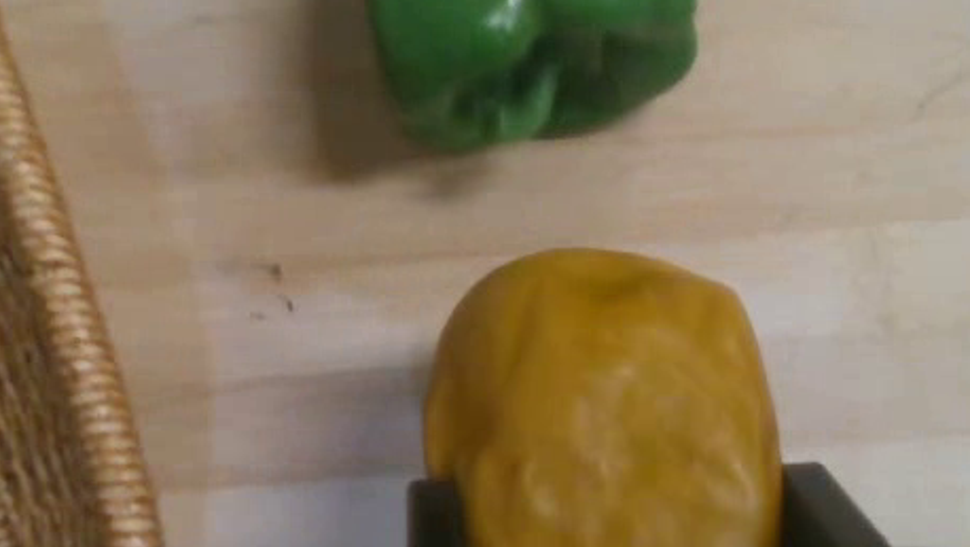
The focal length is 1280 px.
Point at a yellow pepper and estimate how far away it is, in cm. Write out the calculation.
Location: (600, 422)
Endpoints: (466, 513), (780, 481)
Size in the image = sqrt((780 - 466)^2 + (513 - 481)^2) = 316 px
True size: about 4.2 cm
Depth = focal length * true size / size in the image = 1280 * 4.2 / 316 = 17.0 cm
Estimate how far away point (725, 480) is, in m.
0.169
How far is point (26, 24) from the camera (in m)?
0.310
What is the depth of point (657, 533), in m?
0.166
